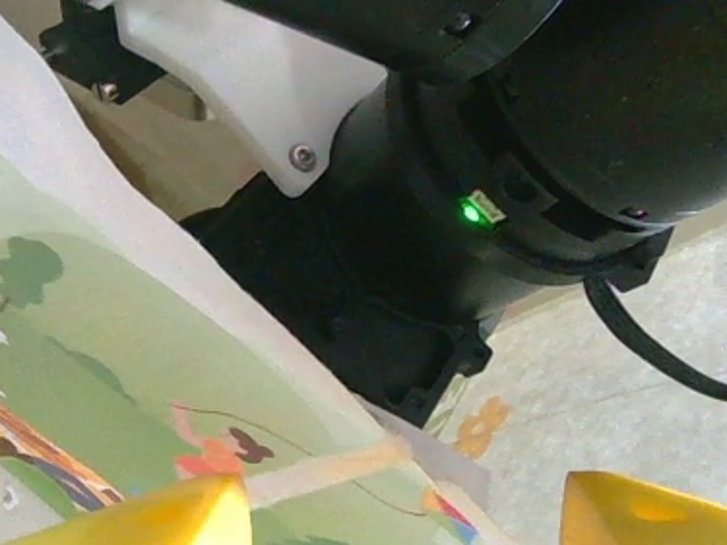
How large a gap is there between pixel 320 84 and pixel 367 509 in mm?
88

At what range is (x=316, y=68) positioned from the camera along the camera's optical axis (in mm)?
166

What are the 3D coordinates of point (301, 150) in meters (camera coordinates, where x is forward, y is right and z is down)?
(0.161, -0.013, -0.026)

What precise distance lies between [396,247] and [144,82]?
0.224 feet

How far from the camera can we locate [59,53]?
16.5cm

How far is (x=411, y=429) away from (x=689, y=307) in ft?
0.337

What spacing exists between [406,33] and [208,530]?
0.058m

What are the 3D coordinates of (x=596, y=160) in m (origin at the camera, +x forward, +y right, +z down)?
(0.113, 0.035, -0.017)

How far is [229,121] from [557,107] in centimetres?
7.5

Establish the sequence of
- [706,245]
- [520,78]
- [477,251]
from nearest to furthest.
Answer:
[520,78] → [477,251] → [706,245]

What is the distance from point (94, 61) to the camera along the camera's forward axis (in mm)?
165

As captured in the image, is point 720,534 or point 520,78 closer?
point 720,534

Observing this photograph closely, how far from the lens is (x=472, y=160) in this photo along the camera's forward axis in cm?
12.8

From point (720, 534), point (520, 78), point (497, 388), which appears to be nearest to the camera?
point (720, 534)

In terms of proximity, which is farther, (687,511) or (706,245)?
(706,245)

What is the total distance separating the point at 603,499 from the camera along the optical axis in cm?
8.1

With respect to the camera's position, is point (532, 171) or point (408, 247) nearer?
point (532, 171)

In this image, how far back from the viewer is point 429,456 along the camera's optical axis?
13.9cm

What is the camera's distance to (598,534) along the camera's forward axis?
78 millimetres

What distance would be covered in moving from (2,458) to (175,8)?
216 mm

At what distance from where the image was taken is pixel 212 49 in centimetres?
15.8

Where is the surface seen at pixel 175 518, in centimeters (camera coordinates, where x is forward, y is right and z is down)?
(8.0, -1.9, 2.5)

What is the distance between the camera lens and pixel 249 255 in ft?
0.504
